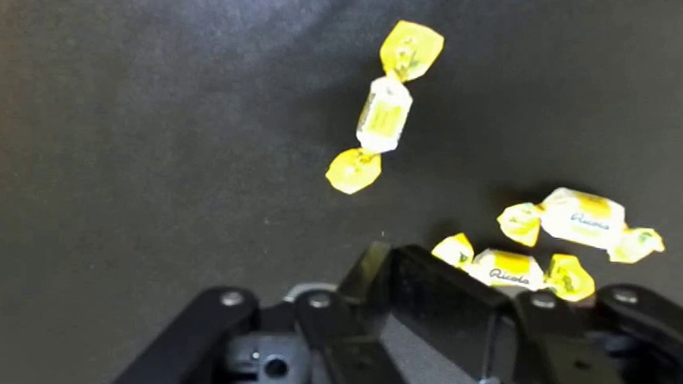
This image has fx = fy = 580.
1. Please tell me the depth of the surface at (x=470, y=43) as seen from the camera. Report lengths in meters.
0.205 m.
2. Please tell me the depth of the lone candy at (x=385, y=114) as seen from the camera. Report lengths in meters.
0.200 m.
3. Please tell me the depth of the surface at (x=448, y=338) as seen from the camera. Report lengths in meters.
0.117 m.
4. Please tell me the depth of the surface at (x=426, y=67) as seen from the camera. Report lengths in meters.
0.205 m.
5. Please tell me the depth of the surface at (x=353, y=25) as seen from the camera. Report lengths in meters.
0.204 m.
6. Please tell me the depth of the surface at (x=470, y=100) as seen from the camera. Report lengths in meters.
0.211 m.
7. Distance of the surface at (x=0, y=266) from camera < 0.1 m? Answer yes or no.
No.
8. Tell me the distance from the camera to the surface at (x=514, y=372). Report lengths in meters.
0.097 m.
